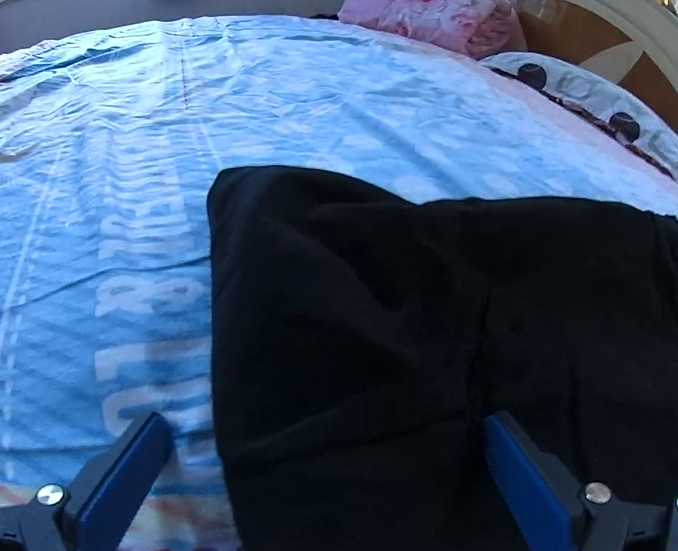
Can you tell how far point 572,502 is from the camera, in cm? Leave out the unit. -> 5.8
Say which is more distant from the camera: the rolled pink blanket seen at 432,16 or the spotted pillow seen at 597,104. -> rolled pink blanket
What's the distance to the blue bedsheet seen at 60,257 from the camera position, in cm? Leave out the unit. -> 14.6
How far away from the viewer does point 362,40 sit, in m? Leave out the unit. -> 0.735
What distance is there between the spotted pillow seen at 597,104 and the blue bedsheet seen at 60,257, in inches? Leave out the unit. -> 39.7
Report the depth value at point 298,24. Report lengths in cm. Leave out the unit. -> 91.8
